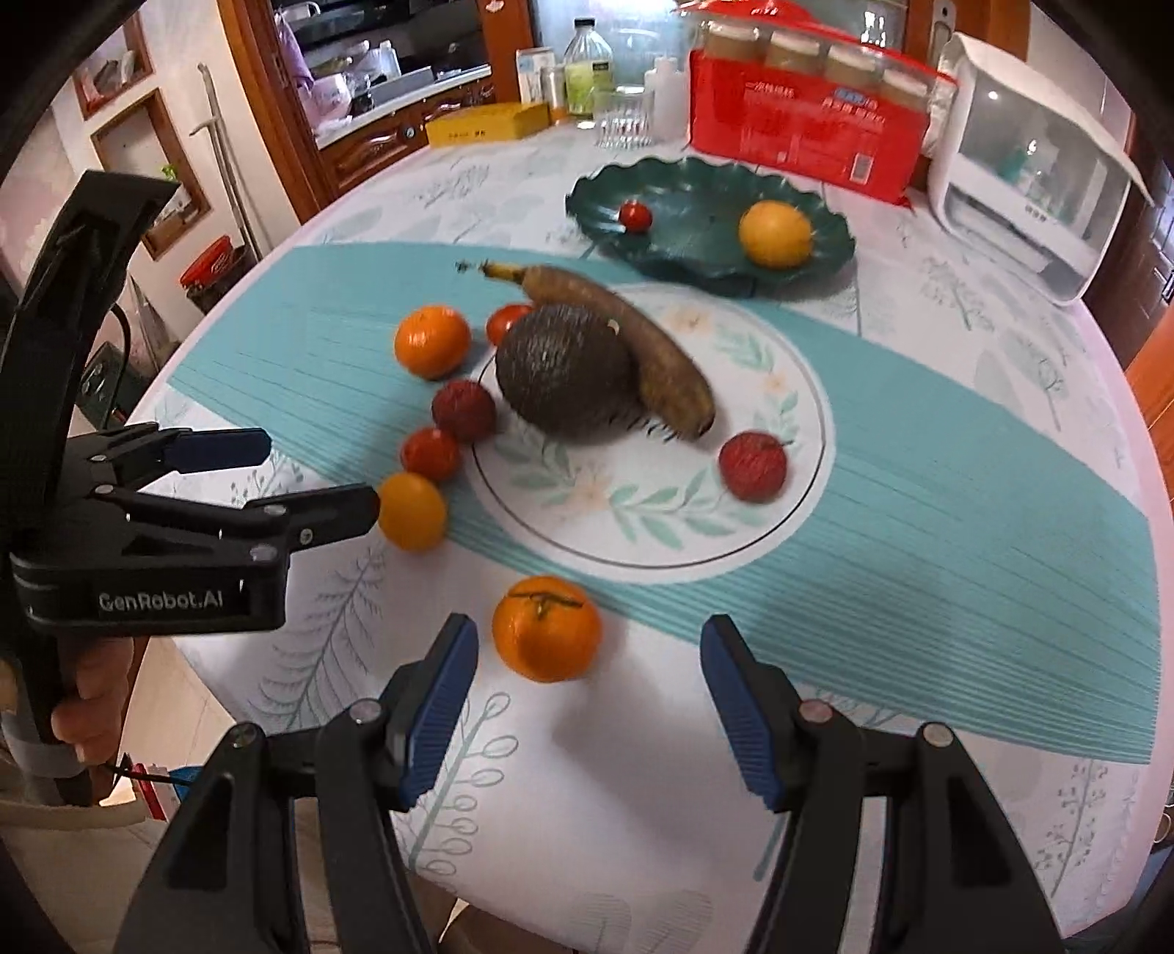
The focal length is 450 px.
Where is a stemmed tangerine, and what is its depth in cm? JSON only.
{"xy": [547, 627], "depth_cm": 14.6}
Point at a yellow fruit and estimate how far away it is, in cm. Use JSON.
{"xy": [775, 233], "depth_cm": 24.5}
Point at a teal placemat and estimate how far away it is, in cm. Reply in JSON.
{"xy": [954, 514], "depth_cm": 18.6}
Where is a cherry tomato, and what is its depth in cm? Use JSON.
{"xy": [634, 215], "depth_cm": 29.3}
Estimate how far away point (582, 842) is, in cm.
13.7
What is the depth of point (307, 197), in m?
0.893
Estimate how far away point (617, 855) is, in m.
0.133
